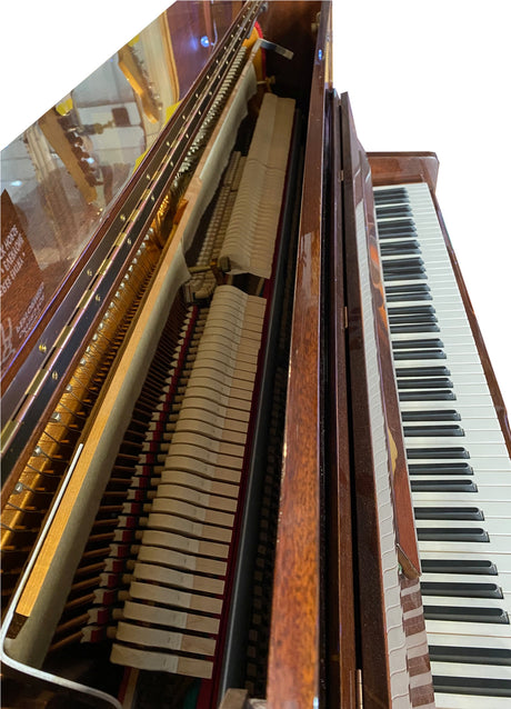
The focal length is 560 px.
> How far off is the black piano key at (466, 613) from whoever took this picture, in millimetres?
631
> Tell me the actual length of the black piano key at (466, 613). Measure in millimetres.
92
